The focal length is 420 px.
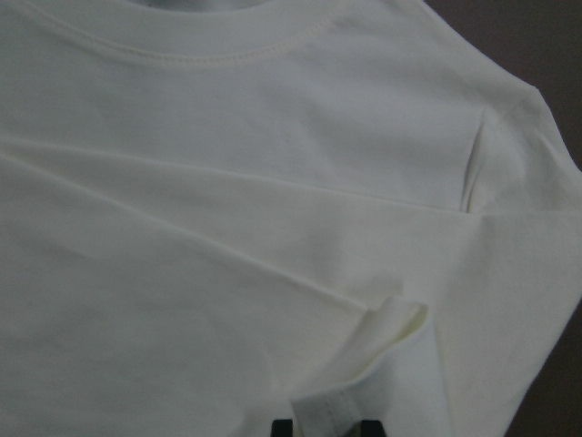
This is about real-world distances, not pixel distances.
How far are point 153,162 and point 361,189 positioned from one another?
9.5 centimetres

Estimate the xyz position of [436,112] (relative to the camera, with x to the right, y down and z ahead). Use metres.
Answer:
(0.076, -0.055, 0.221)

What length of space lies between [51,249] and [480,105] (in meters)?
0.22

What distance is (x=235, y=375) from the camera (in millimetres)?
169

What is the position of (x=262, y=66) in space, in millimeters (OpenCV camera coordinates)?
(-14, -71, 196)

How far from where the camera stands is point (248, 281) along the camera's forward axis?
178mm

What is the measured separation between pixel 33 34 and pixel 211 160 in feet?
0.28

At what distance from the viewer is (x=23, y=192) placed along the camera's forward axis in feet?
0.52

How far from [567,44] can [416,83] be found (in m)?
0.12

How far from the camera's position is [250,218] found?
0.18 meters

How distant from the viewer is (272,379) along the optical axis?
0.17 metres

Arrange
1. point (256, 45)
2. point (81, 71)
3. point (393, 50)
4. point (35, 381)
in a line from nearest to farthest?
point (35, 381) → point (81, 71) → point (256, 45) → point (393, 50)

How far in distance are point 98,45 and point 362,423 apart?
0.600 feet

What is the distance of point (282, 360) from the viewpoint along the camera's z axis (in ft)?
0.58

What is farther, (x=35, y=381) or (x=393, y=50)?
(x=393, y=50)

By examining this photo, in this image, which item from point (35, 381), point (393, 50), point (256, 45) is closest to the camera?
point (35, 381)

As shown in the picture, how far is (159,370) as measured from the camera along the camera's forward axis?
16.1 cm

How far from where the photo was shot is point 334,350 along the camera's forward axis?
184 mm

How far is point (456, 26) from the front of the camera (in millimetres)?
235

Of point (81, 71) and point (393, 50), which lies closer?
point (81, 71)

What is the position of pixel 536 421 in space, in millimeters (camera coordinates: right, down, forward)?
(121, 102, 208)

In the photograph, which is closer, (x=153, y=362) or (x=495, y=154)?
(x=153, y=362)

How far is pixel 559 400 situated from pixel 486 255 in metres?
0.08
